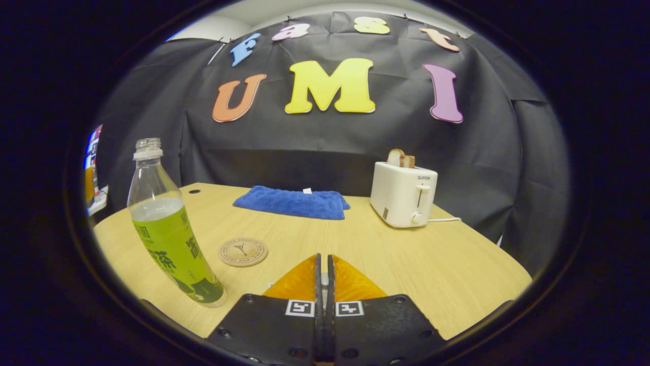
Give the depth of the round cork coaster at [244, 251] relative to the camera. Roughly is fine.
Approximately 23 cm.
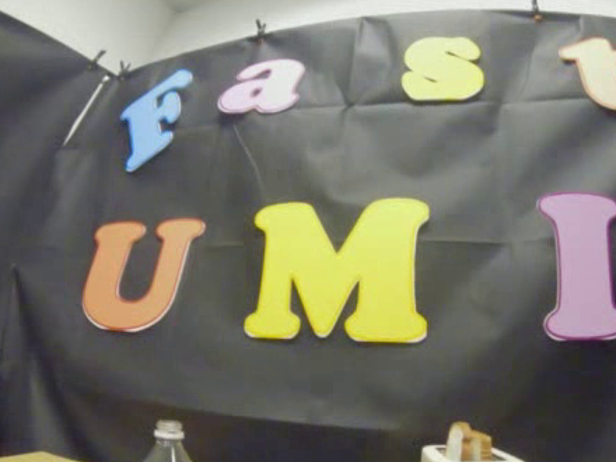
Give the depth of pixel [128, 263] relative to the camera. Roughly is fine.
Approximately 103 cm.
